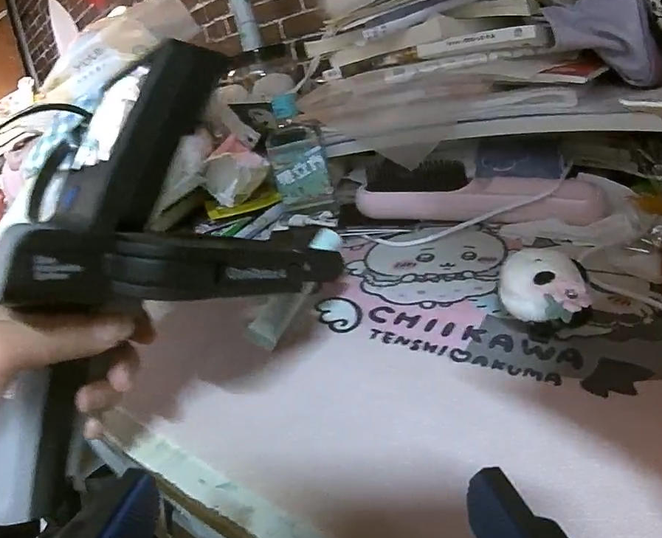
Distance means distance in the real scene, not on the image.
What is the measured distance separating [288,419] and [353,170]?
0.292m

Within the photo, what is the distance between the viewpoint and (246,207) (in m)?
0.426

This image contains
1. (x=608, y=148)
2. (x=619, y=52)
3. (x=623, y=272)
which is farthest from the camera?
(x=608, y=148)

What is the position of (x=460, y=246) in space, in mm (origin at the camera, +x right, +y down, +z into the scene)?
(91, -18, 311)

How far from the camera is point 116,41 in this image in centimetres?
32.0

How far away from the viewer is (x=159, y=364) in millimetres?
267

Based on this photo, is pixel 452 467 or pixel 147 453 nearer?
pixel 452 467

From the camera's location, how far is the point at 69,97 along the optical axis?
356 mm

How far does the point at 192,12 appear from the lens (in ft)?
2.917

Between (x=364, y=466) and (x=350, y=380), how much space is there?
0.053 metres

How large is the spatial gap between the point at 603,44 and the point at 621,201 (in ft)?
0.463

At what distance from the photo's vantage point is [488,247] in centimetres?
30.2

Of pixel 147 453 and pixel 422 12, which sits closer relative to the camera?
pixel 147 453

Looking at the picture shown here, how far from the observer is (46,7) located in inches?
45.82

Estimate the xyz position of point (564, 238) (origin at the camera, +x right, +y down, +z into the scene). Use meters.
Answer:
(0.160, -0.026, 0.284)

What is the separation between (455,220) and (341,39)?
26.9 centimetres

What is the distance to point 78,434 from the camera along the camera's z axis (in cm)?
16.6
